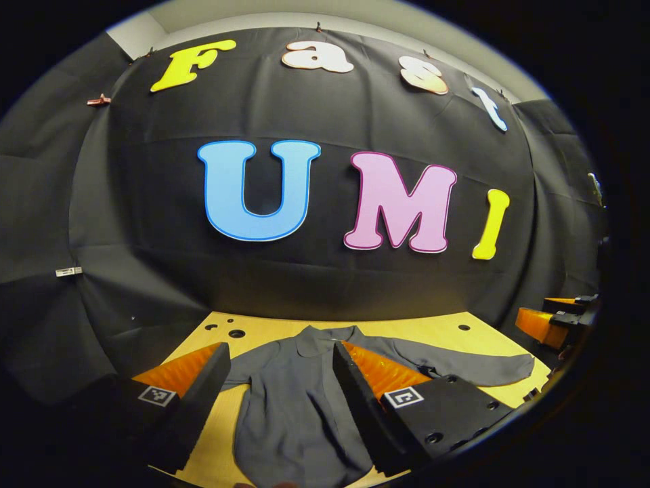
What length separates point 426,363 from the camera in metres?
0.44

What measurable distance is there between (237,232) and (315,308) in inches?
14.49

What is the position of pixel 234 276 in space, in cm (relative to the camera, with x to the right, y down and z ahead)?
(-27.7, 11.4, 62.0)

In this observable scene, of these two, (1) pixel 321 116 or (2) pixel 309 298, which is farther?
(2) pixel 309 298

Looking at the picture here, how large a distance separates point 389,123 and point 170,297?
968 mm

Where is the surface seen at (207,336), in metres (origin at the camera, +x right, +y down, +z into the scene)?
(-0.343, 0.322, 0.529)

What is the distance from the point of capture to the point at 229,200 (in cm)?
53.5

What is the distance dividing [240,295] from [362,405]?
2.153 ft

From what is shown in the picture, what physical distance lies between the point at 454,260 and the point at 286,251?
0.57 meters

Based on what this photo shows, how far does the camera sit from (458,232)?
619mm

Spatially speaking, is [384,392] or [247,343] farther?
[247,343]

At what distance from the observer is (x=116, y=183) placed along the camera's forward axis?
0.46 m

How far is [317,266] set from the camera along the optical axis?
0.62 meters

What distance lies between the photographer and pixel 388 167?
542 mm

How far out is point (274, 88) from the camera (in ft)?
1.51

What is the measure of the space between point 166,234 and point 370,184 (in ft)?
2.08

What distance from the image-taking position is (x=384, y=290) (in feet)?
2.20

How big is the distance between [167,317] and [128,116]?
89.6 centimetres

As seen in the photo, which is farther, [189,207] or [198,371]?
[189,207]

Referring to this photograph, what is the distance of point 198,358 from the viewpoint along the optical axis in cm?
10.2

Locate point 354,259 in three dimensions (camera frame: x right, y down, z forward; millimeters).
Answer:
(86, 51, 622)
